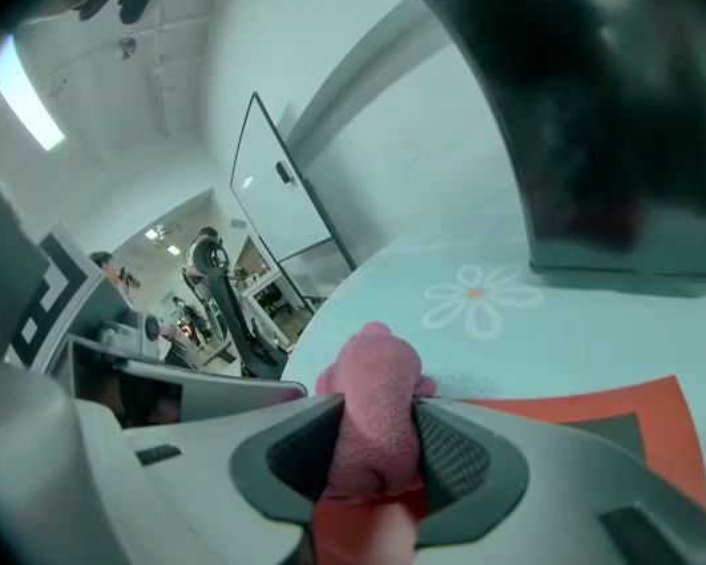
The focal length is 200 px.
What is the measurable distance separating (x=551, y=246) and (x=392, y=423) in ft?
0.67

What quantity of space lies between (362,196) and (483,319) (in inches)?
42.03

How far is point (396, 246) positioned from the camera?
1.939ft

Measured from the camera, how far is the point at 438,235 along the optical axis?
0.49 meters

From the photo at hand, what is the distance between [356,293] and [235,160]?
1.57 metres

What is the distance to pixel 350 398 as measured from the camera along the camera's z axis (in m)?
0.09

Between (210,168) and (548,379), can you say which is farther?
(210,168)

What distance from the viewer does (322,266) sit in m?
1.99

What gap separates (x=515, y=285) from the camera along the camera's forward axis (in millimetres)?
195

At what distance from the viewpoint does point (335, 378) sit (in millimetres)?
109

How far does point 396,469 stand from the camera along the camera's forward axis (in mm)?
71

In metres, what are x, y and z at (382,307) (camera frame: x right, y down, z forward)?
(0.048, 0.042, 0.328)

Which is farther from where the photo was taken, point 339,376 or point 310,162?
point 310,162

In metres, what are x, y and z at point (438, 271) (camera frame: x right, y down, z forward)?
(0.148, -0.020, 0.328)

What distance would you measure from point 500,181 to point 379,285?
62.5 cm

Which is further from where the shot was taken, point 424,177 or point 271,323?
point 271,323

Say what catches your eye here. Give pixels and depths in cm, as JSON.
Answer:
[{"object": "pink cloth", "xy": [375, 404], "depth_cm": 8.8}]

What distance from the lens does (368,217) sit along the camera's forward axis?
1.17m
